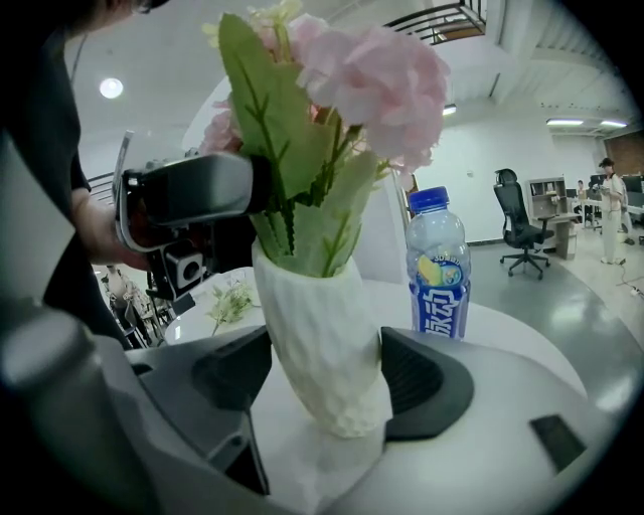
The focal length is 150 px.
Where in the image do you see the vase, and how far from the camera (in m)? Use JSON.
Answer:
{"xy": [324, 337], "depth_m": 0.065}

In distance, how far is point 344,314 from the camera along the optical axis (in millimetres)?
68

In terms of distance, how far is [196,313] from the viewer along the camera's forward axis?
1.803 ft

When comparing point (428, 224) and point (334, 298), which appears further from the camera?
point (428, 224)

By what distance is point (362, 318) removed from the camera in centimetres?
7.4

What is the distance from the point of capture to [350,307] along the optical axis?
0.229 feet

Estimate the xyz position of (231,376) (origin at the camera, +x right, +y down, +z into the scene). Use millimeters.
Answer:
(-38, 52, 47)

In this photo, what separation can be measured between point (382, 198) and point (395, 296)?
269mm

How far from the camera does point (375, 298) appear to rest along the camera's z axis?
360 millimetres

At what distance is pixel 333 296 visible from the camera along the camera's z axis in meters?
0.065

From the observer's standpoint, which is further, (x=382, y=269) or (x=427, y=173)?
(x=427, y=173)

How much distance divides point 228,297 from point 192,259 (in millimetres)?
388

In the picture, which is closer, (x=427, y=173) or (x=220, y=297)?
(x=220, y=297)

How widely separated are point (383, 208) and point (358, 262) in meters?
0.193

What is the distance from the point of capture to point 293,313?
0.064 m

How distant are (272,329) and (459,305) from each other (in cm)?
17.6

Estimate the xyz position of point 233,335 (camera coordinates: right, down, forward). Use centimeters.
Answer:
(-4.6, 4.3, 6.6)

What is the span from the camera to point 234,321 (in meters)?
0.408
